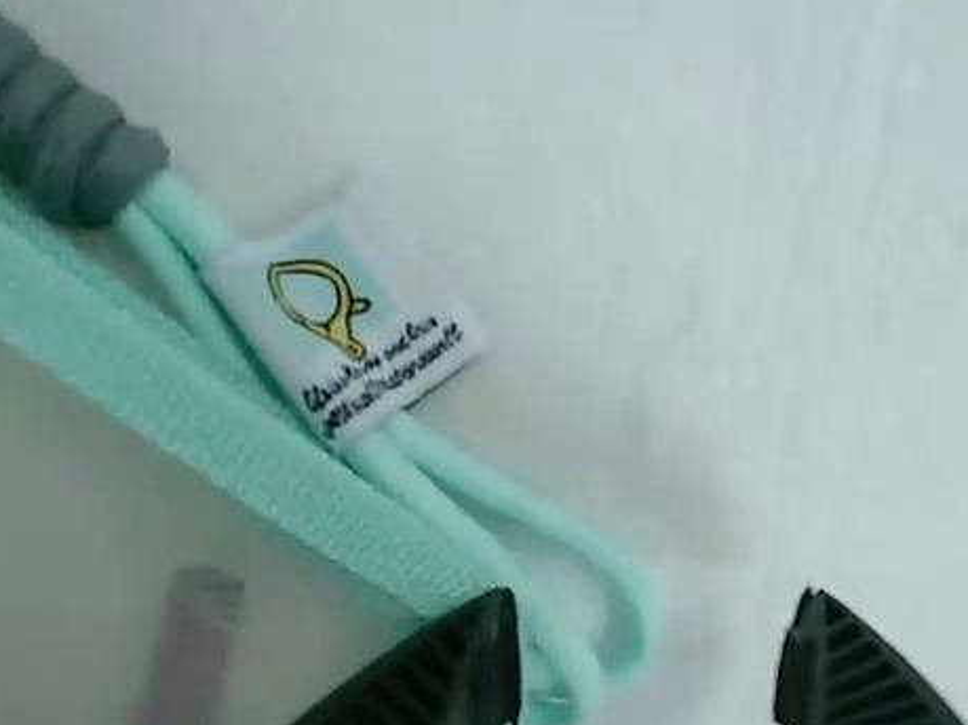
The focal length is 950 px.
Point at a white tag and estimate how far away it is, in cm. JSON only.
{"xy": [357, 323], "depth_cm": 13.8}
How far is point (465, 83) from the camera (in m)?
0.133
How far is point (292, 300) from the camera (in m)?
0.137
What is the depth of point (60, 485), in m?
0.149
